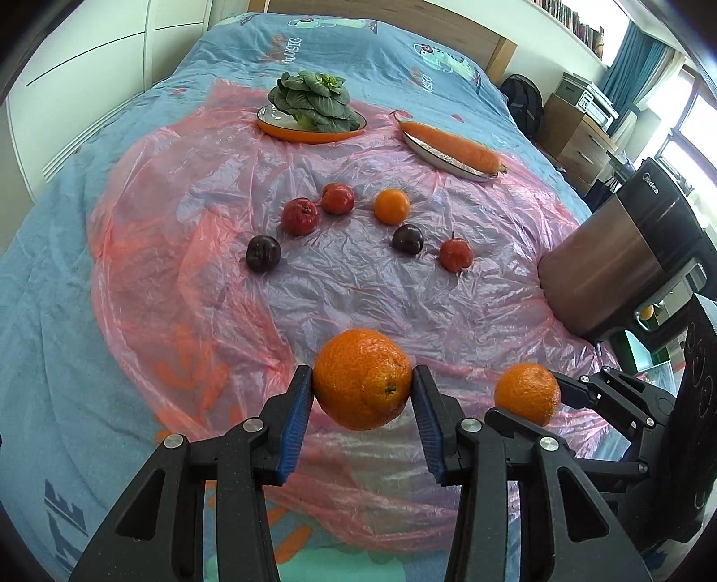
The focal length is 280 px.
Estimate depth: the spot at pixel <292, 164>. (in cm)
~27.4 cm
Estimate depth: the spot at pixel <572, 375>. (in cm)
~22.4 cm
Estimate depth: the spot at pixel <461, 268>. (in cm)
~25.8 cm
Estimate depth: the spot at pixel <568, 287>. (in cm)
~26.8 cm
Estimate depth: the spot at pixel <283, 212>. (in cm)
~22.2 cm
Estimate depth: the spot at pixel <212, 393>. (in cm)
~14.3 cm
